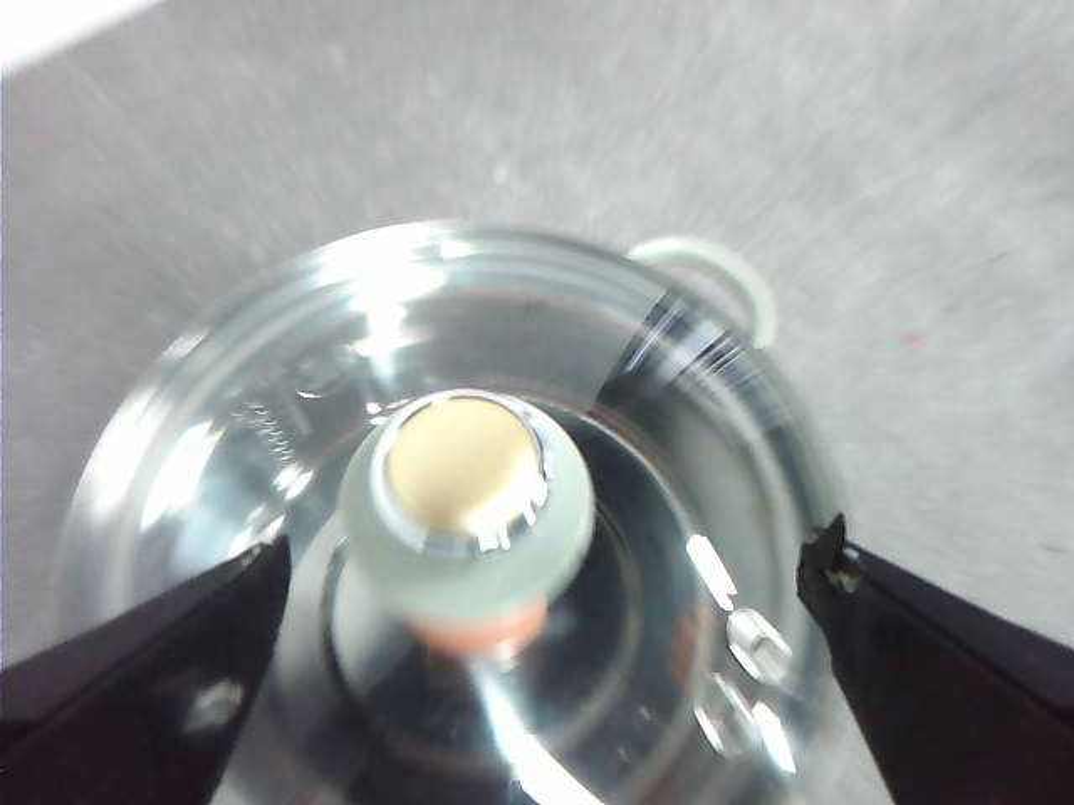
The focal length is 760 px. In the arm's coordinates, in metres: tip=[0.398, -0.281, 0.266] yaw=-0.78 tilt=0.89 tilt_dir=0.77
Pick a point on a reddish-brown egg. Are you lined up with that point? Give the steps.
Reddish-brown egg: pixel (477, 631)
Going straight down, the gripper lands at: (539, 743)
Gap right in the image: about -0.018 m
Gap up in the image: about 0.009 m
Image right, in the arm's axes = (cos(yaw), sin(yaw)) = (cos(-0.78), sin(-0.78)) = (0.711, -0.703)
Image up, in the arm's axes = (-sin(yaw), cos(yaw)) = (0.703, 0.711)
Move = gap right * image right + gap up * image up = -0.018 * (0.711, -0.703) + 0.009 * (0.703, 0.711) = (-0.006, 0.019) m
New position = tip + move = (0.398, -0.281) + (-0.006, 0.019) = (0.392, -0.262) m
Length of the move = sqrt((-0.006)^2 + 0.019^2) = 0.01992 m
Lined up (within 0.02 m)? 0.01992 < 0.02, so yes
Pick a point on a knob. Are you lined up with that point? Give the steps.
Knob: pixel (467, 492)
Going straight down, the gripper lands at: (539, 743)
Gap right in the image: about -0.020 m
Gap up in the image: about 0.034 m
Image right, in the arm's axes = (cos(yaw), sin(yaw)) = (cos(-0.78), sin(-0.78)) = (0.711, -0.703)
Image up, in the arm's axes = (-sin(yaw), cos(yaw)) = (0.703, 0.711)
Move = gap right * image right + gap up * image up = -0.020 * (0.711, -0.703) + 0.034 * (0.703, 0.711) = (0.010, 0.038) m
New position = tip + move = (0.398, -0.281) + (0.010, 0.038) = (0.408, -0.243) m
Length of the move = sqrt(0.010^2 + 0.038^2) = 0.039 m
Lined up (within 0.02 m)? 0.039 >= 0.02, so no
